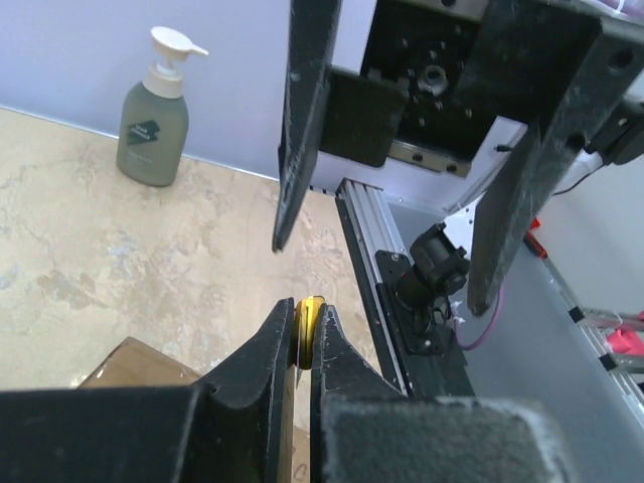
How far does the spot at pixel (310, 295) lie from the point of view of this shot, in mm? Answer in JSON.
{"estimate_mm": 572}
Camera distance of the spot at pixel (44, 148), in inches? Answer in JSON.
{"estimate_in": 20.8}
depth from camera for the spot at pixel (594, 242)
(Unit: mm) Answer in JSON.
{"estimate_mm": 2239}
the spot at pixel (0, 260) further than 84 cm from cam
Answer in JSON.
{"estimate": false}
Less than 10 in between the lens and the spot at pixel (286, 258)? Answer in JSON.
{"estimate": false}
